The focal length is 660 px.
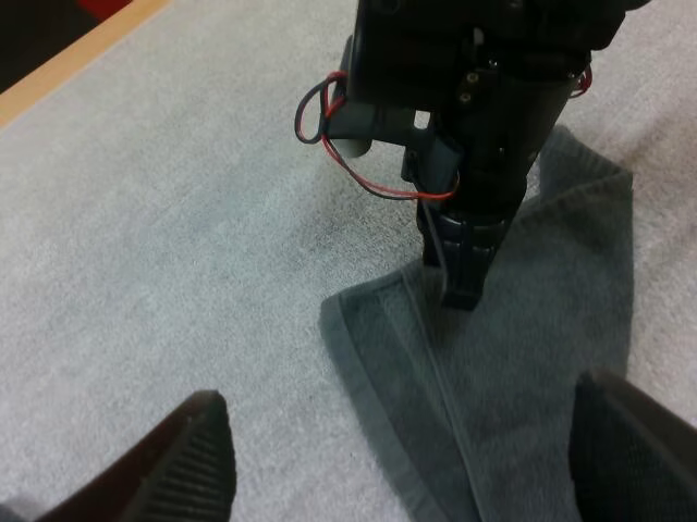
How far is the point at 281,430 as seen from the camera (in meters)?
0.42

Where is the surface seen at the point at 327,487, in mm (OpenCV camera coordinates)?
(-21, 129, 397)

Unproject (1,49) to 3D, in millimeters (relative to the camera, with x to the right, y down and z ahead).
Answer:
(-383, -237, 708)

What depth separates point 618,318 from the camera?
1.392ft

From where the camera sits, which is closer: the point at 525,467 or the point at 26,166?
the point at 525,467

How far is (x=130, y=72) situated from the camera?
23.28 inches

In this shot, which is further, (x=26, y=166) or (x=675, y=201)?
(x=26, y=166)

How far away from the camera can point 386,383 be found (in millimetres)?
422

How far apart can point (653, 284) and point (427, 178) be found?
0.19 m

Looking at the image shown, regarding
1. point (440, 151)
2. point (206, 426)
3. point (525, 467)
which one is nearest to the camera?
point (206, 426)

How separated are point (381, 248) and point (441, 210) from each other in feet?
0.43

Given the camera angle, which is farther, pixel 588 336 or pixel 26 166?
pixel 26 166

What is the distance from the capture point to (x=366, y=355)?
43.3 cm

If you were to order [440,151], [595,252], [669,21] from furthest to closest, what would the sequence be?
[669,21] → [595,252] → [440,151]

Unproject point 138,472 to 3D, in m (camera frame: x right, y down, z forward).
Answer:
(-0.027, 0.024, 0.080)

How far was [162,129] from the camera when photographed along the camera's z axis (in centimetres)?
55.4

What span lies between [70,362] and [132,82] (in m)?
0.26

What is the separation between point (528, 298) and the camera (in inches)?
17.25

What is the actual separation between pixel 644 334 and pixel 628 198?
10.3 centimetres

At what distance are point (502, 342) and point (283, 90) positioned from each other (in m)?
0.28

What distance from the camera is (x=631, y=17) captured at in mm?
547

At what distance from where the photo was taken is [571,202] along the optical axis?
1.535ft

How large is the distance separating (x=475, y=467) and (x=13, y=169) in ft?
1.44
